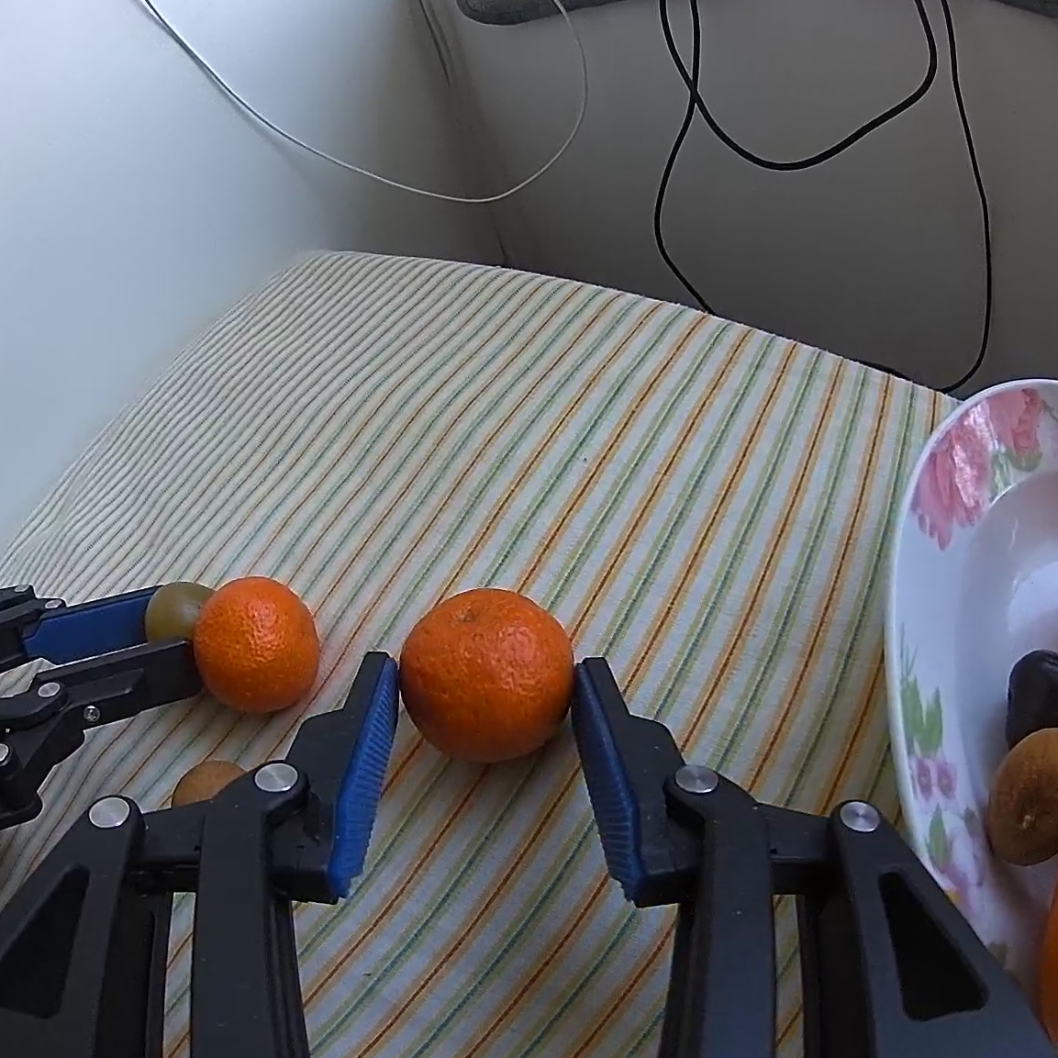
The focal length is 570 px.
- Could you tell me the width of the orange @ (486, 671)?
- 1.4 inches
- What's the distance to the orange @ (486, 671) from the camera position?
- 4.2 inches
